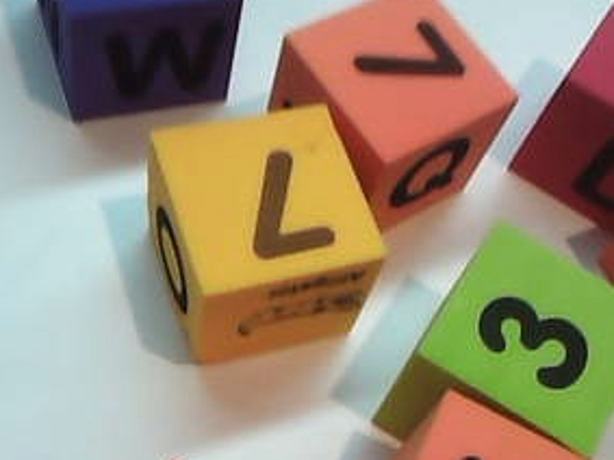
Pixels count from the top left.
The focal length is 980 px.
Distance of point (24, 44) from the lens? Roughly is fine. Spell it out.
thirty-three centimetres
For this image, determine the depth of point (304, 317). Roughly is fine. Spell it out.
twenty-seven centimetres
Of point (591, 183) and point (276, 116), which has the smaller depth?
point (276, 116)
